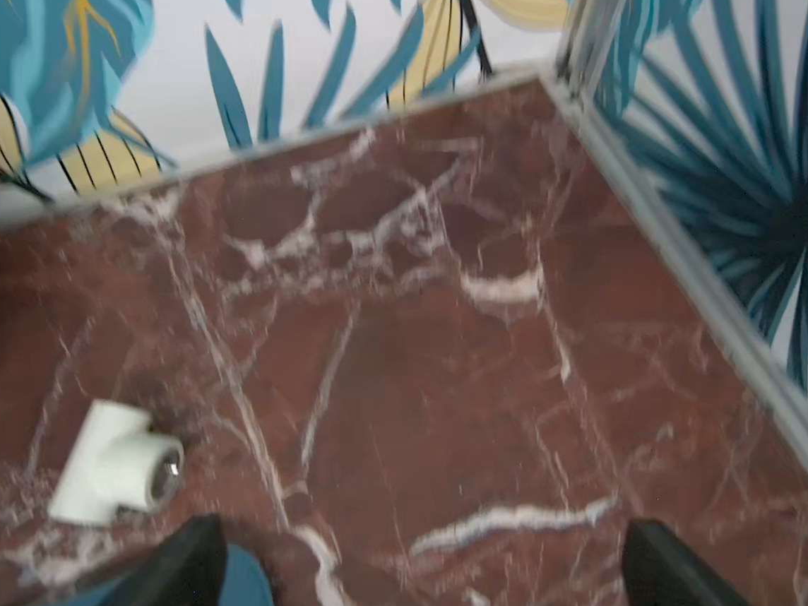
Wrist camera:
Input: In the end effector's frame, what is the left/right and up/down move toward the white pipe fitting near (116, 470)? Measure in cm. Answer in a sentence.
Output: It's 17.6 centimetres left and 12.8 centimetres down in the gripper's frame.
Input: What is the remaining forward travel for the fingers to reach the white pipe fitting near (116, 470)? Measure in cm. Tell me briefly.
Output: 13.4 centimetres or so.
